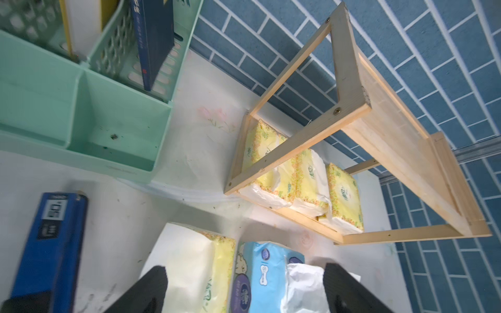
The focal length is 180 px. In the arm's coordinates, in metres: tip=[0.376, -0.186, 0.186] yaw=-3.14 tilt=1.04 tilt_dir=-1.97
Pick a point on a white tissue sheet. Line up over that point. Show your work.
White tissue sheet: pixel (183, 249)
Going straight down, the gripper lands at: (179, 262)
Offset right in the image ≈ 0.001 m
Offset up in the image ≈ 0.012 m
Image right, in the arm's axes = (cos(yaw), sin(yaw)) = (cos(-3.14), sin(-3.14)) = (-1.000, -0.002)
Image up, in the arm's axes = (-sin(yaw), cos(yaw)) = (0.002, -1.000)
Move = offset right × image right + offset up × image up = 0.001 × (-1.000, -0.002) + 0.012 × (0.002, -1.000) = (-0.001, -0.012) m
Goal = tip + move = (0.376, -0.186) + (-0.001, -0.012) = (0.375, -0.198) m
Length of the move = √((-0.001)² + (-0.012)²) = 0.012 m
Lined up already (within 0.02 m)? 0.012 < 0.02, so yes
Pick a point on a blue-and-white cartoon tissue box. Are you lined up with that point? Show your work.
Blue-and-white cartoon tissue box: pixel (263, 259)
Going straight down, the gripper lands at: (179, 262)
Offset right in the image ≈ 0.114 m
Offset up in the image ≈ 0.003 m
Image right, in the arm's axes = (cos(yaw), sin(yaw)) = (cos(-3.14), sin(-3.14)) = (-1.000, -0.002)
Image up, in the arm's axes = (-sin(yaw), cos(yaw)) = (0.002, -1.000)
Move = offset right × image right + offset up × image up = 0.114 × (-1.000, -0.002) + 0.003 × (0.002, -1.000) = (-0.114, -0.003) m
Goal = tip + move = (0.376, -0.186) + (-0.114, -0.003) = (0.262, -0.189) m
Length of the move = √((-0.114)² + (-0.003)²) = 0.114 m
Lined up (within 0.02 m)? 0.114 ≥ 0.02, so no
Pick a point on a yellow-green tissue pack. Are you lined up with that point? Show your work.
Yellow-green tissue pack: pixel (343, 218)
Going straight down, the gripper lands at: (179, 262)
Offset right in the image ≈ 0.295 m
Offset up in the image ≈ 0.068 m
Image right, in the arm's axes = (cos(yaw), sin(yaw)) = (cos(-3.14), sin(-3.14)) = (-1.000, -0.002)
Image up, in the arm's axes = (-sin(yaw), cos(yaw)) = (0.002, -1.000)
Move = offset right × image right + offset up × image up = 0.295 × (-1.000, -0.002) + 0.068 × (0.002, -1.000) = (-0.295, -0.069) m
Goal = tip + move = (0.376, -0.186) + (-0.295, -0.069) = (0.081, -0.255) m
Length of the move = √((-0.295)² + (-0.069)²) = 0.303 m
Lined up (within 0.02 m)? 0.303 ≥ 0.02, so no
